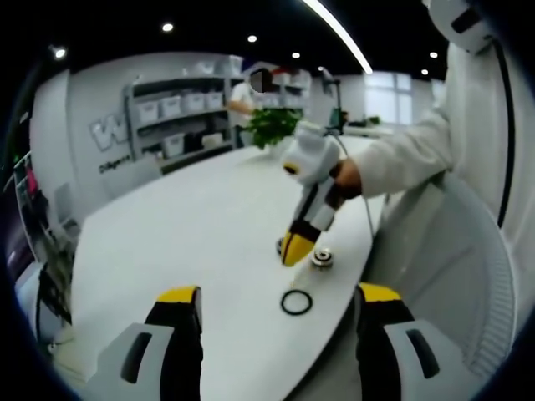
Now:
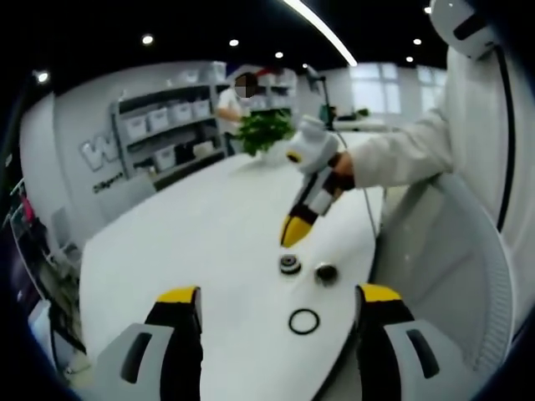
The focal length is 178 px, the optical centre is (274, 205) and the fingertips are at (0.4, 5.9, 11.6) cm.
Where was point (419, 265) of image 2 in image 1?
[417, 260]
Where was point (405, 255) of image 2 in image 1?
[402, 250]
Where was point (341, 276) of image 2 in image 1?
[337, 264]
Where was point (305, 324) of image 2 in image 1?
[298, 305]
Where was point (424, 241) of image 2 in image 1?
[422, 236]
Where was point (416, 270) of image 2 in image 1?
[414, 265]
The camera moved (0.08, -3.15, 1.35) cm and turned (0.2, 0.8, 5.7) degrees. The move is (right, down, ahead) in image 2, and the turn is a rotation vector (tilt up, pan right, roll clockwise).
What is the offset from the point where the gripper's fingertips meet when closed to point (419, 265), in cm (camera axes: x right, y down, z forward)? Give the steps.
In image 1: (417, 260)
Lens distortion: too large to triangulate
Depth ≈ 18.6 cm
Right of the camera ≈ 21.3 cm
Down from the camera ≈ 8.8 cm
From the fingertips = (right, down, depth) - fingertips = (21.3, 8.8, 18.6) - (0.4, 5.9, 11.6) = (20.9, 2.9, 7.0) cm
Would closing now pinch that exact spot? no
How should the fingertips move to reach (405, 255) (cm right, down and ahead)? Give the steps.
In image 1: (402, 250)
Lens distortion: too large to triangulate
Depth ≈ 23.5 cm
Right of the camera ≈ 22.3 cm
Down from the camera ≈ 8.5 cm
From the fingertips = (right, down, depth) - fingertips = (22.3, 8.5, 23.5) - (0.4, 5.9, 11.6) = (21.9, 2.6, 11.9) cm
Would closing now pinch that exact spot? no
